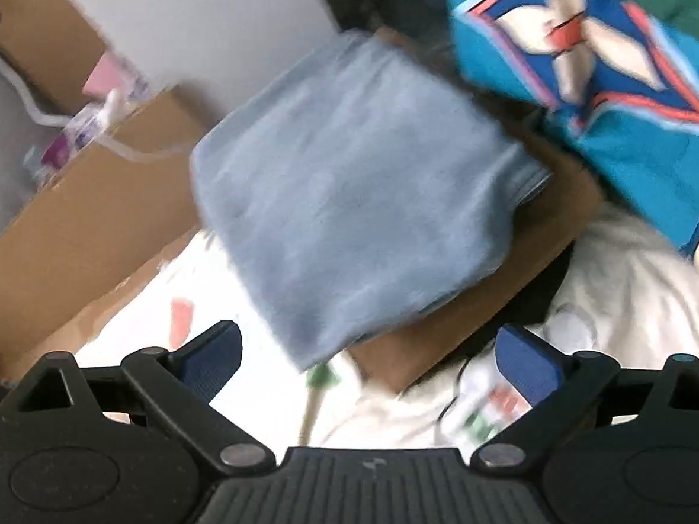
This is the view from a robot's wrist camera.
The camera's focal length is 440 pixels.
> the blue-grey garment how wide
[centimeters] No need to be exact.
25
